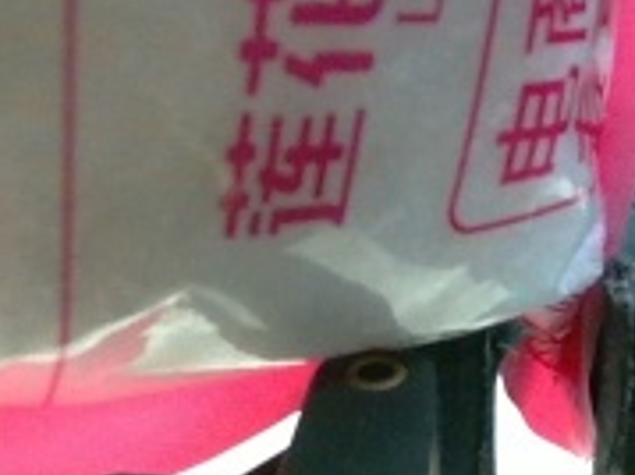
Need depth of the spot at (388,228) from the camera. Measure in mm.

approx. 66 millimeters

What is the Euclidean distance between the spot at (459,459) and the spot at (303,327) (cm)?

approx. 2.4 centimeters

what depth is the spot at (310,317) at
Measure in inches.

approx. 2.8 inches

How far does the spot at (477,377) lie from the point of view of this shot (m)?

approx. 0.079 meters

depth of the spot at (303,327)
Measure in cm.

approx. 7.2 centimeters

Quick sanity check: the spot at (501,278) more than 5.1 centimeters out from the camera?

yes

